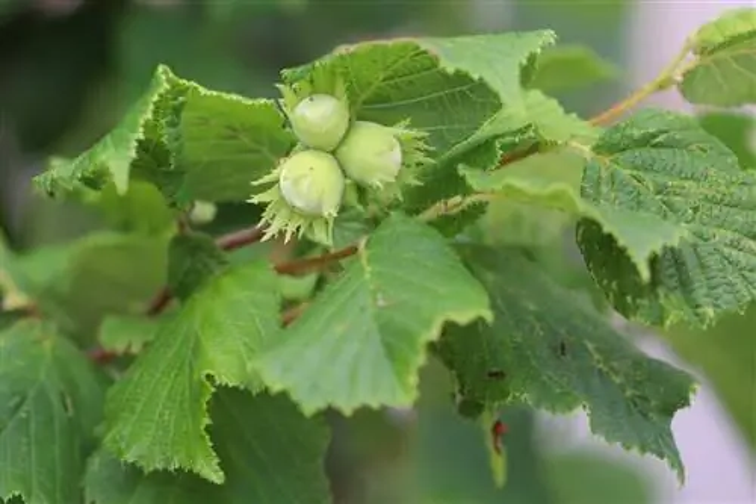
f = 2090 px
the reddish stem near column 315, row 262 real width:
0.3 centimeters.
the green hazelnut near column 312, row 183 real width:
1.5 centimeters.
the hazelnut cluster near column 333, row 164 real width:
3.9 centimeters.
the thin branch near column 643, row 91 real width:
0.3 centimeters.
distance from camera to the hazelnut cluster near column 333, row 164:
49.4 centimeters.
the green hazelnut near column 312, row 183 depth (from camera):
49.0 centimeters.
